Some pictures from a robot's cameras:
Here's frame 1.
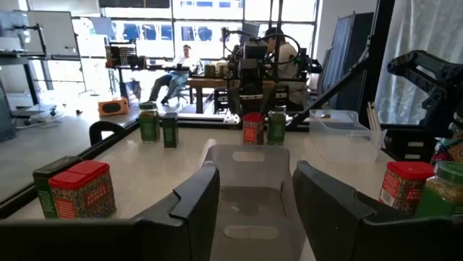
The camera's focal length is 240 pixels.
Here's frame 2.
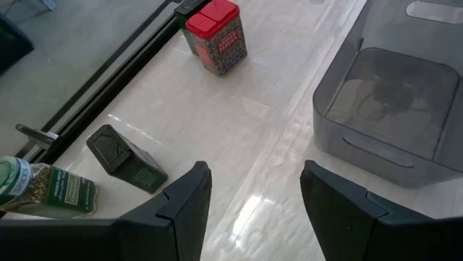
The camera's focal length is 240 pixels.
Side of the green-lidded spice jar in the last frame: left.
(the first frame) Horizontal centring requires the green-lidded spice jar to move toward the left.
